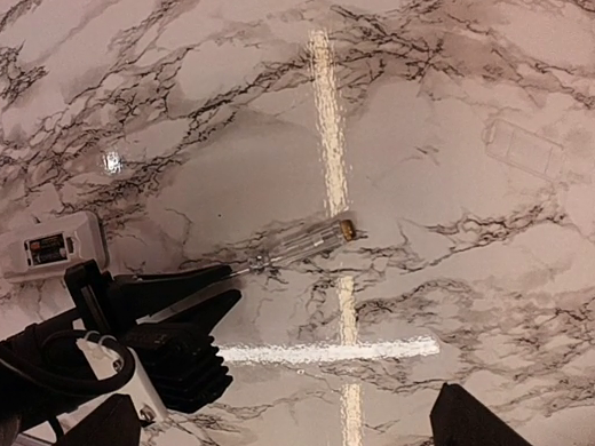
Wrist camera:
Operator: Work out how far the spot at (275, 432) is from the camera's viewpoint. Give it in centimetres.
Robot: Around 28.1 cm.
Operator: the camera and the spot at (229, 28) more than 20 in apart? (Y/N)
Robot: N
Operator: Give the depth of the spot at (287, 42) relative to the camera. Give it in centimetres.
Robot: The spot at (287, 42) sits about 25.0 cm away.
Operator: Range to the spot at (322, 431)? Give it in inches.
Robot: It's 10.8 in away.
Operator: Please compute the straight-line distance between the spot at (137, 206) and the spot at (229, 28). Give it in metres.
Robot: Looks like 0.149 m.
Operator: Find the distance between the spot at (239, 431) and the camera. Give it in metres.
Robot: Close to 0.287 m.
